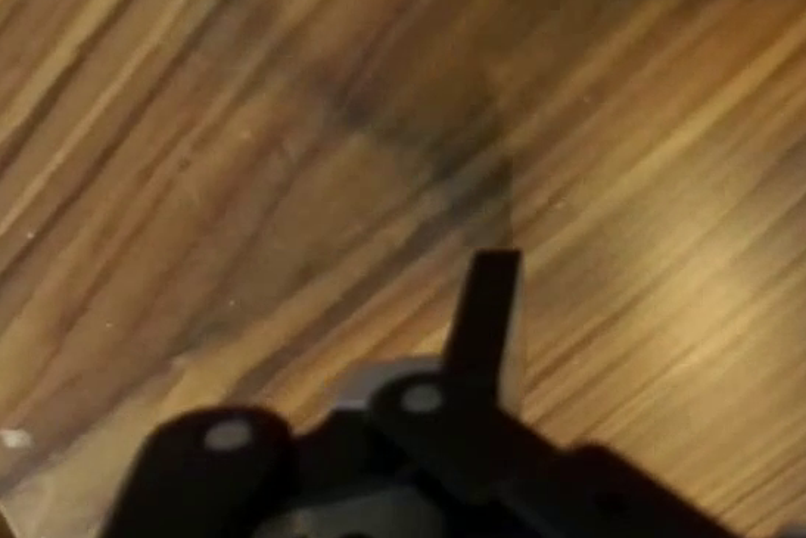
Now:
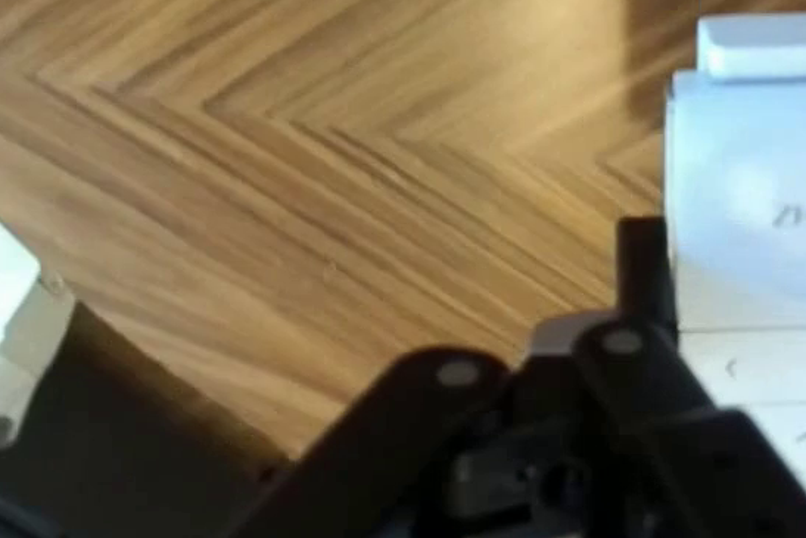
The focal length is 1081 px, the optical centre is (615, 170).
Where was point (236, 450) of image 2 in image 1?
out of view
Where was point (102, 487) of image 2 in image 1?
out of view
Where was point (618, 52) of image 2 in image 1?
out of view
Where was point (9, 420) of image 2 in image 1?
out of view
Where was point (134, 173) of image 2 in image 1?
out of view
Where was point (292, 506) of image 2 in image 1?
on the gripper
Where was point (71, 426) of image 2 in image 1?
out of view
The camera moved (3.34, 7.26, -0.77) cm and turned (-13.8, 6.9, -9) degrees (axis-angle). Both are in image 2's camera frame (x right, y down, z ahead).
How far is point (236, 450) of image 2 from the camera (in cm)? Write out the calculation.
Same point in image 1: out of view, so can't triangulate
Depth ~ 160.4 cm
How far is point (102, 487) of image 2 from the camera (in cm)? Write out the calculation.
Same point in image 1: out of view, so can't triangulate
Depth ~ 140.0 cm
